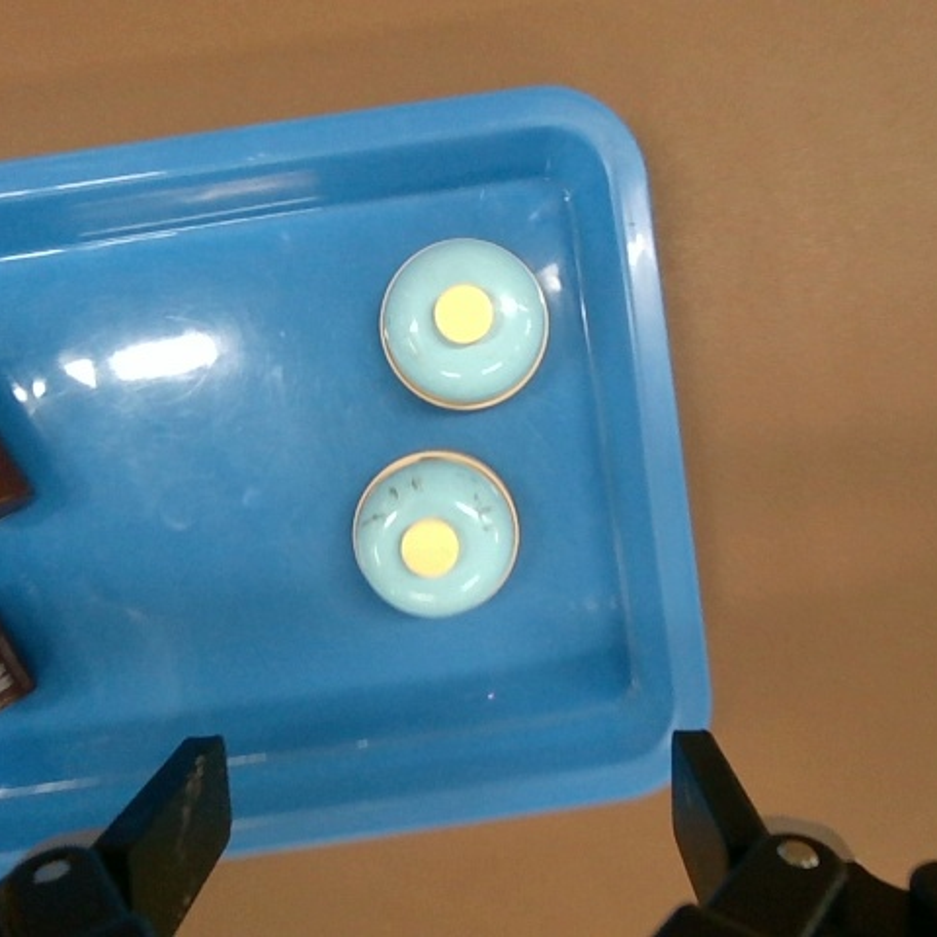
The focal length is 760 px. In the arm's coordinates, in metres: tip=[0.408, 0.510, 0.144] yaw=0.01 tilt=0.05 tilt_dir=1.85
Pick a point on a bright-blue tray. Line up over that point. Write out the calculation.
Bright-blue tray: pixel (155, 311)
Where the gripper would land: (472, 614)
Offset right in the picture ~ -0.125 m
Offset up in the picture ~ 0.115 m
Picture right, in the arm's axes = (cos(yaw), sin(yaw)) = (cos(0.01), sin(0.01)) = (1.000, 0.010)
Picture up, in the arm's axes = (-sin(yaw), cos(yaw)) = (-0.010, 1.000)
Move = offset right * picture right + offset up * picture up = -0.125 * (1.000, 0.010) + 0.115 * (-0.010, 1.000) = (-0.126, 0.114) m
Target = tip + move = (0.408, 0.510) + (-0.126, 0.114) = (0.282, 0.624) m
Distance to move = sqrt((-0.126)**2 + 0.114**2) = 0.170 m
Lined up to begin with (within 0.02 m)? 0.170 >= 0.02, so no
